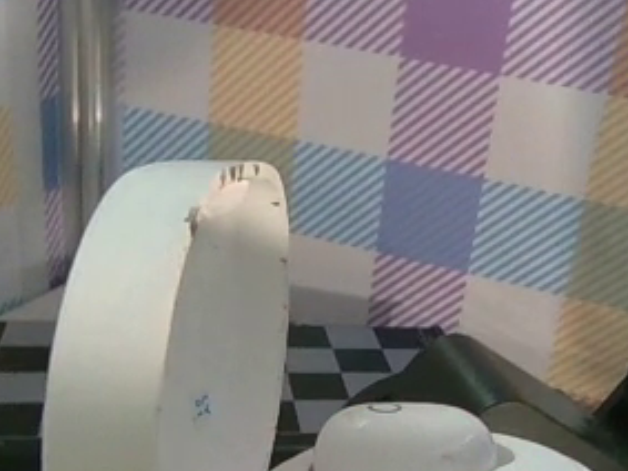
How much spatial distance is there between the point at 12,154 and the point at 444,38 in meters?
0.391

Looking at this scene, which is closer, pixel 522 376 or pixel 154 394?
pixel 154 394

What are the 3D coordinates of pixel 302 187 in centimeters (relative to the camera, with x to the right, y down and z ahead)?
(-0.8, -4.3, 81.3)

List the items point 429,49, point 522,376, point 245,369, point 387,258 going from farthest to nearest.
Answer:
point 387,258
point 429,49
point 522,376
point 245,369

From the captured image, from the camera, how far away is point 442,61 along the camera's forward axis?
73.2 centimetres

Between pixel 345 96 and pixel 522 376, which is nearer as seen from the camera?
pixel 522 376

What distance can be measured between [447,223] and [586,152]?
5.39 inches

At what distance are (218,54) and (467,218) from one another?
267 mm

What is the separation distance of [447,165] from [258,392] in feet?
2.205

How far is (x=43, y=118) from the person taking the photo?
0.839m

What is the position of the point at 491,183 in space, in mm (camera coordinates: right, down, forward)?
(153, -45, 741)

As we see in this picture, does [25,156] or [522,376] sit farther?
[25,156]

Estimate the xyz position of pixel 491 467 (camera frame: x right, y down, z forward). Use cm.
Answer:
(1.7, 2.3, 8.3)

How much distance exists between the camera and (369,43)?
0.753 metres

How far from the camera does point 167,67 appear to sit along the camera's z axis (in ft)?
2.738

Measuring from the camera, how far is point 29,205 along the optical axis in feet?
2.763

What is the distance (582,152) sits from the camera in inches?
27.70

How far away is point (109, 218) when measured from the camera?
0.213 ft

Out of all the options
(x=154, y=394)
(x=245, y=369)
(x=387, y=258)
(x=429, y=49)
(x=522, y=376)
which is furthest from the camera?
(x=387, y=258)

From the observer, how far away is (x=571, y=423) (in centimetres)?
19.6

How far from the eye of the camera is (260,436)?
9.8cm

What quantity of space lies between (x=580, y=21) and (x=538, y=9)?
0.114ft

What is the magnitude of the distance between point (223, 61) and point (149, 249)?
76.7cm
